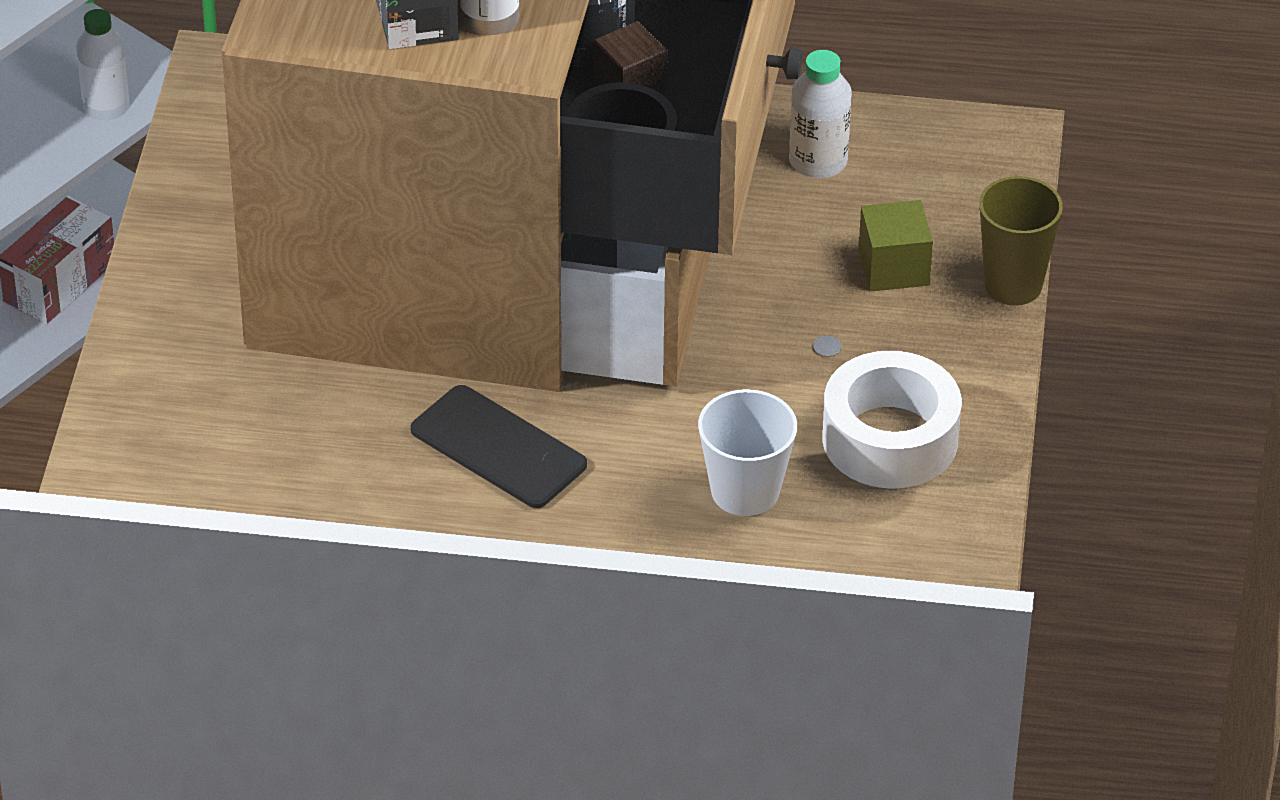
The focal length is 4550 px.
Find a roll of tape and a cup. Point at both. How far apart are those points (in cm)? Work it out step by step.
Roll of tape: at (886, 448), depth ≈ 375.4 cm
Cup: at (746, 449), depth ≈ 379.0 cm
Offset across the image ≈ 11.5 cm
Depth offset = 379.0 - 375.4 = 3.6 cm
Total distance = √(offset across the image² + depth offset²) = √(11.5² + 3.6²) = 12.1 cm
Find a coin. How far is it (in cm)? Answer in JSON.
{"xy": [827, 346], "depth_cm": 390.2}
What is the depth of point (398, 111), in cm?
366.7
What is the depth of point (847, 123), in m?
4.026
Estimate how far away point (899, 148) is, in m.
4.082
